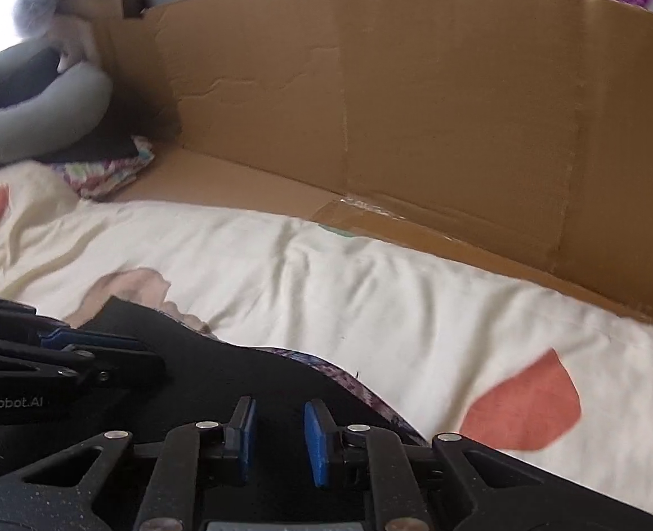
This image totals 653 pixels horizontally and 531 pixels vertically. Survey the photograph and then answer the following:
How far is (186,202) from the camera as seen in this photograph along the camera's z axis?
0.452m

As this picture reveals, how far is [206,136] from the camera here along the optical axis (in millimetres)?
519

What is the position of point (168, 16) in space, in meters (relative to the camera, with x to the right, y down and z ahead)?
(-0.184, -0.314, 0.423)

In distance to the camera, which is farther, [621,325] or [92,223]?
[92,223]

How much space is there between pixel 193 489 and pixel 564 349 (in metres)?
0.238

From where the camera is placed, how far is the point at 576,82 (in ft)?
0.659

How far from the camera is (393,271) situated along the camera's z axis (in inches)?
11.80

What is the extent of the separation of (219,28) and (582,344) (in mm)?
444

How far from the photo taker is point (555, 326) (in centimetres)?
23.9

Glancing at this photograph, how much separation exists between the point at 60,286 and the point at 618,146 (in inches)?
17.38

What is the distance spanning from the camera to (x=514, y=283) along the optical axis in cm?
27.4

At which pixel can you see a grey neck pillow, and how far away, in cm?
(22, 101), 45.1 cm

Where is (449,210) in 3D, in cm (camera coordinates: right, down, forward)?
(10.2, -4.7, 33.6)

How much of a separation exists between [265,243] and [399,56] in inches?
7.26

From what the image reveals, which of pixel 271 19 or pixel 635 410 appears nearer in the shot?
pixel 635 410

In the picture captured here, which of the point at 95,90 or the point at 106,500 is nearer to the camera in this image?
the point at 106,500

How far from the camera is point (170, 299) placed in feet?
0.967

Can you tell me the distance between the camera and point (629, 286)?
9.79 inches
